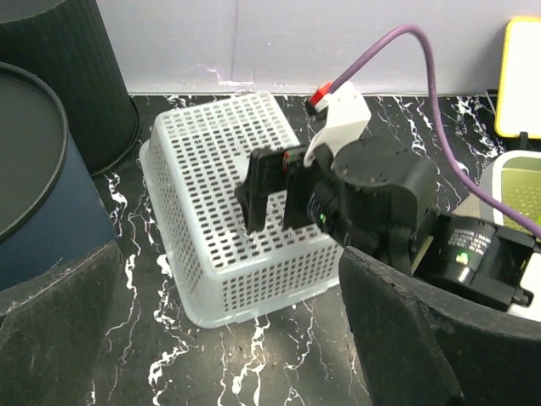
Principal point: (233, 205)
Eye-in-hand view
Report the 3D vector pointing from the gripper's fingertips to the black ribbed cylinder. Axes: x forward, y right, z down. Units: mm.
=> (256, -216, -210)
